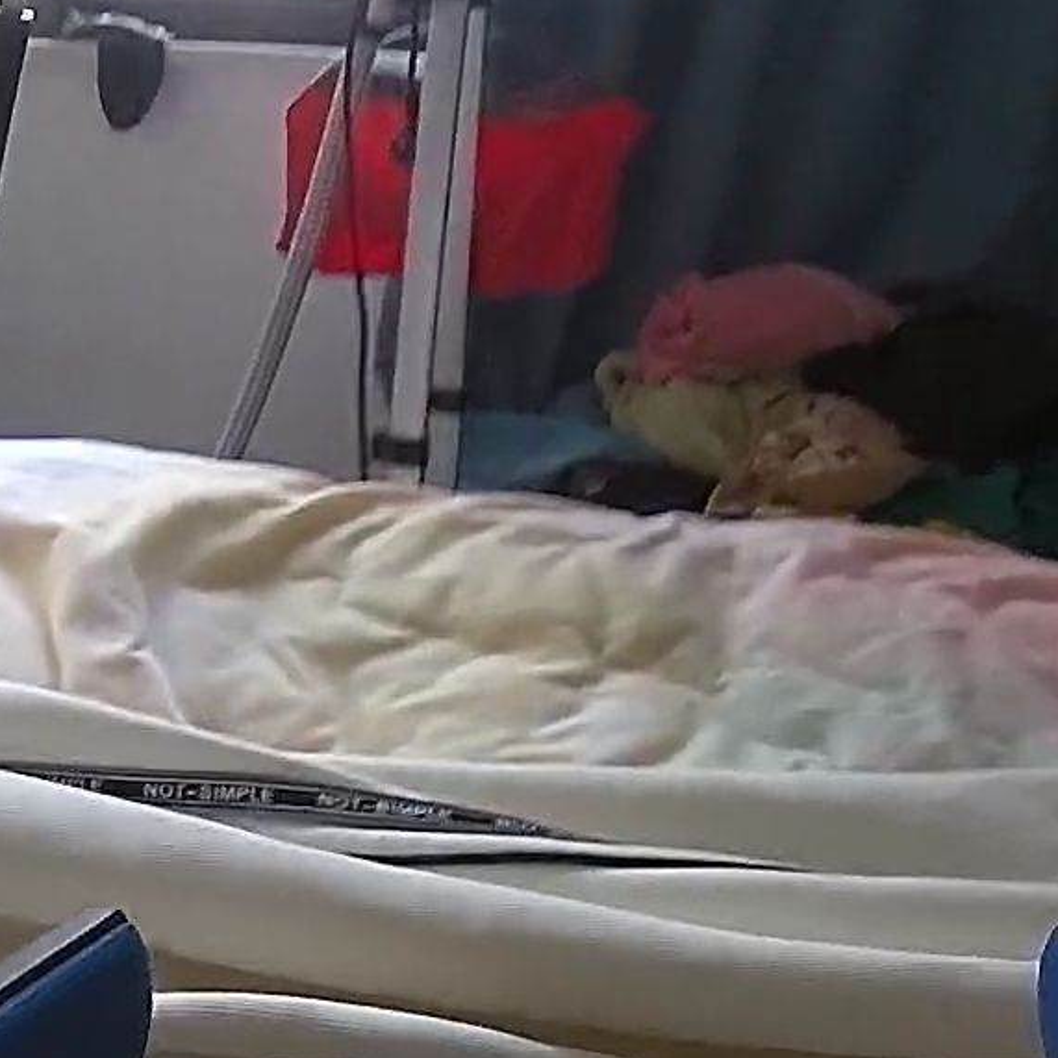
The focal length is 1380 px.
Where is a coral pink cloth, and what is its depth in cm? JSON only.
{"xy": [775, 317], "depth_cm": 164.9}
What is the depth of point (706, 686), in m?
0.62
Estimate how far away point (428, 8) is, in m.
1.19
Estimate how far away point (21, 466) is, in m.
0.67
